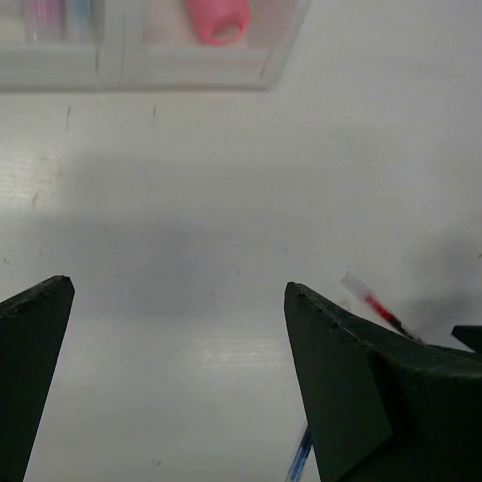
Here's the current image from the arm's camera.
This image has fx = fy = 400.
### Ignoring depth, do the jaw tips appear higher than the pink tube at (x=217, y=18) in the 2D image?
No.

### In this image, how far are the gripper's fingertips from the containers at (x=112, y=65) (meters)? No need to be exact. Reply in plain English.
Measured at the fingertips, my distance to the containers at (x=112, y=65) is 0.18 m.

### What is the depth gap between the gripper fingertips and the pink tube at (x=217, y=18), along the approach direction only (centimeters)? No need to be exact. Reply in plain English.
Along where the gripper points, the separation between its tips and the pink tube at (x=217, y=18) is 22 cm.

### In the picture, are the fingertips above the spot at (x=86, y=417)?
Yes.

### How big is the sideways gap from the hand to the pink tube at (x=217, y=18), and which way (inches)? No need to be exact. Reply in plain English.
For the fingers to line up with the pink tube at (x=217, y=18), the hand should shift 1 in right.

